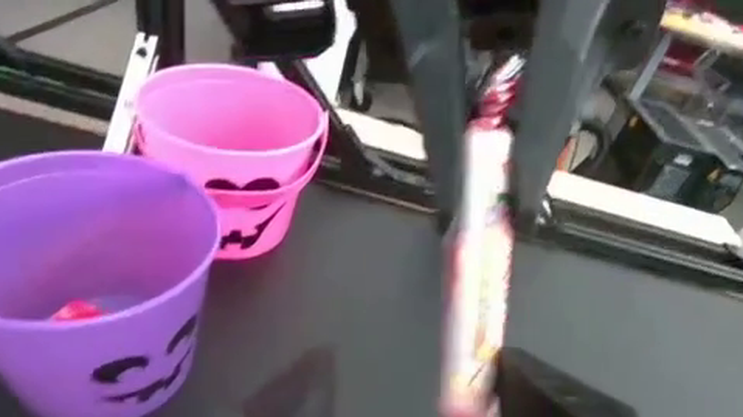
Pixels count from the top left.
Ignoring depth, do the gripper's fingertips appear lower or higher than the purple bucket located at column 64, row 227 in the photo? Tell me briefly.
The gripper's fingertips are lower in the photo.

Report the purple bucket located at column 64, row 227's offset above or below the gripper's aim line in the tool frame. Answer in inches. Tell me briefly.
Move 1.0 inches down.

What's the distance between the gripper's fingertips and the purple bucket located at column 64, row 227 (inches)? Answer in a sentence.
The purple bucket is located 12.0 inches from the end effector's fingertips.

